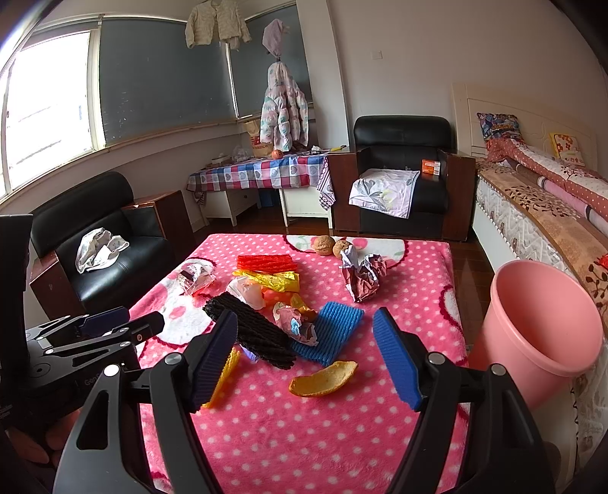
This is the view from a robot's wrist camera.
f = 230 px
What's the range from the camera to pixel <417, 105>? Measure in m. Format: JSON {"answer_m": 1.52}
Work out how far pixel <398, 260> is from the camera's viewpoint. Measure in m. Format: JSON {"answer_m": 0.37}
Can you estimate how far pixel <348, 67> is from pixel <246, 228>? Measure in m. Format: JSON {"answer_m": 1.71}
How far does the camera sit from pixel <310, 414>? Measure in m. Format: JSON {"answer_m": 0.18}
